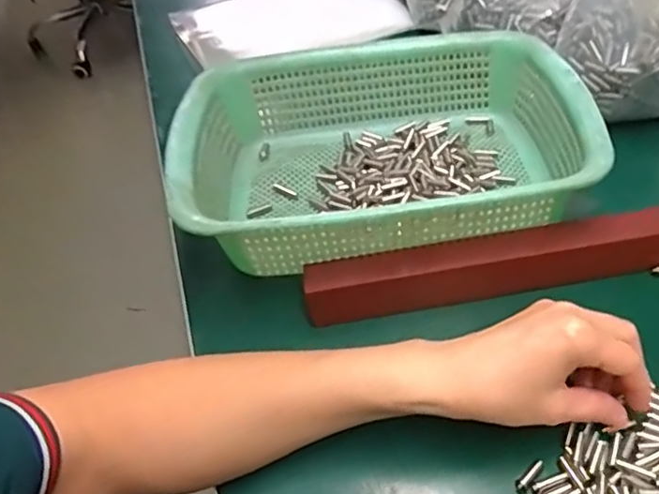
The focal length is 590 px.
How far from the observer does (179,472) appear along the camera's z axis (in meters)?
0.32

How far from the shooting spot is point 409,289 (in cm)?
38.8

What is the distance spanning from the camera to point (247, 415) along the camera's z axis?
0.32 meters

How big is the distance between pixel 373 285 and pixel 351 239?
0.117ft

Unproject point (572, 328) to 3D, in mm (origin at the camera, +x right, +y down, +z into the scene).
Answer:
(123, 41, 283)

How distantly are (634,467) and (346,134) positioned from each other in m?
0.36

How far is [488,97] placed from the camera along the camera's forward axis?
0.53 meters

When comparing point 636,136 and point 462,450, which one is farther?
point 636,136

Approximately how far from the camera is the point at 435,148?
1.685ft

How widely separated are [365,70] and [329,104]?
4.5cm

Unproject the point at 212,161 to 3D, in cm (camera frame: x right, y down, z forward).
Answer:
(-8.3, -6.1, 45.0)

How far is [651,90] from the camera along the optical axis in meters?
0.47

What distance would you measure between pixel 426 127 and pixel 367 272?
0.20m

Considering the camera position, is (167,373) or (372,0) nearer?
(167,373)

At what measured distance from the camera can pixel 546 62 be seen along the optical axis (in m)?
0.46

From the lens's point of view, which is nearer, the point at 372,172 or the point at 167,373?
the point at 167,373

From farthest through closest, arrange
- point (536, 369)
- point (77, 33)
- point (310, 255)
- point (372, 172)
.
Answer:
1. point (77, 33)
2. point (372, 172)
3. point (310, 255)
4. point (536, 369)

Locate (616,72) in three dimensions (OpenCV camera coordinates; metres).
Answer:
(0.237, -0.145, 0.466)

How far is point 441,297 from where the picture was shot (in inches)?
15.68

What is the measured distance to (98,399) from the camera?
331 millimetres

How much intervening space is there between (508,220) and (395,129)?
188mm

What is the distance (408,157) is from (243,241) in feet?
0.61

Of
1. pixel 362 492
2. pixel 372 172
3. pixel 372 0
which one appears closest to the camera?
pixel 362 492
